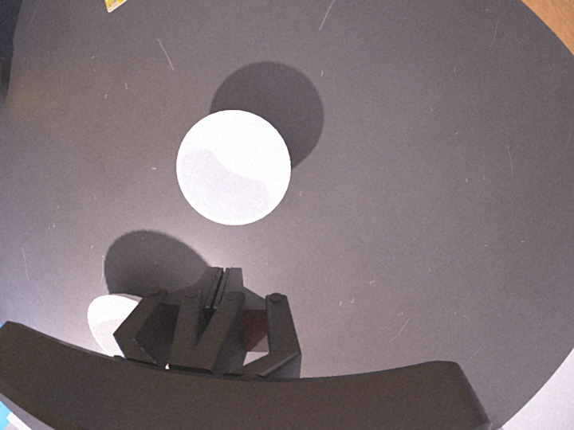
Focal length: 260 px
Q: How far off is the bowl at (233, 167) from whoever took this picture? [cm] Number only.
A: 22.2
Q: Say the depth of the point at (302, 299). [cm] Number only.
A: 27.1
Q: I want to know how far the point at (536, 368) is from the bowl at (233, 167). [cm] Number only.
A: 90.4
